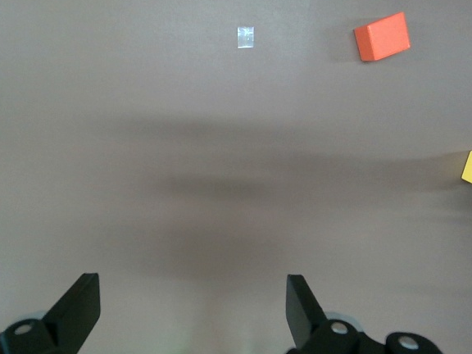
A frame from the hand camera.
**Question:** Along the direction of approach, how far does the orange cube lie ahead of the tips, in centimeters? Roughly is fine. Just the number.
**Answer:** 29

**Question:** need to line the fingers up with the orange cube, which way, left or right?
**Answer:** right

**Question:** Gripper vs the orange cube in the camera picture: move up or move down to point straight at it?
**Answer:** up

